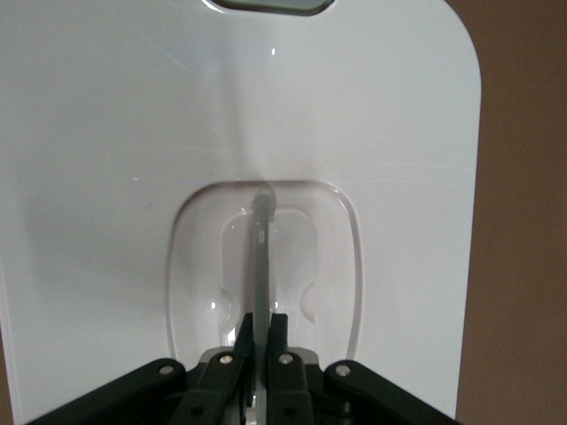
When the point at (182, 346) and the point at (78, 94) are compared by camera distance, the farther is the point at (182, 346).
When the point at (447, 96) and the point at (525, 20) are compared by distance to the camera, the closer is the point at (447, 96).
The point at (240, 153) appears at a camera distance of 0.180 m.
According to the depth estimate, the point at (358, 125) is 0.187 m from the camera.
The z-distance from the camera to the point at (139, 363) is 0.184 m.
